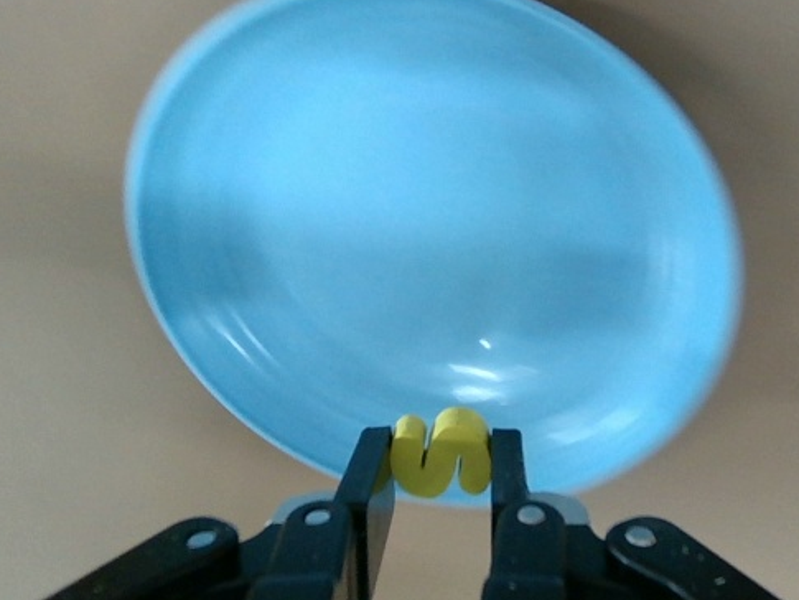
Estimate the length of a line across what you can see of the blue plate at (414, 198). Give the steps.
Actual size ~ 19.0 cm
Edges: (125, 203), (739, 249)
Size in the image = sqrt((739 - 125)**2 + (249 - 203)**2) = 616 px
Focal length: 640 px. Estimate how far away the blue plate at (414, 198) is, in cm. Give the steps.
Distance from the camera = focal length * actual size / size in the image = 640 * 19.0 / 616 = 19.7 cm
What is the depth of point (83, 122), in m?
0.22
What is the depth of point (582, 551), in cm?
11.3
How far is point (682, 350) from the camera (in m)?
0.21
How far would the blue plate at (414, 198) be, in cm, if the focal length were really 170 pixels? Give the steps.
Distance from the camera = focal length * actual size / size in the image = 170 * 19.0 / 616 = 5.2 cm
